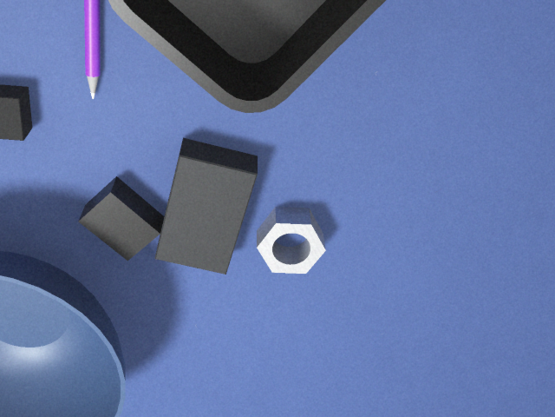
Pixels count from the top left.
### Could you estimate how far the block near (3,111) is from the camera?
37.2 centimeters.

### Is it the case that the box near (206,206) is closer to the camera than the spot at (502,391)? (Y/N)
Y.

### Is the nut near (295,254) less than 80 centimeters out from the lens? (Y/N)
Y.

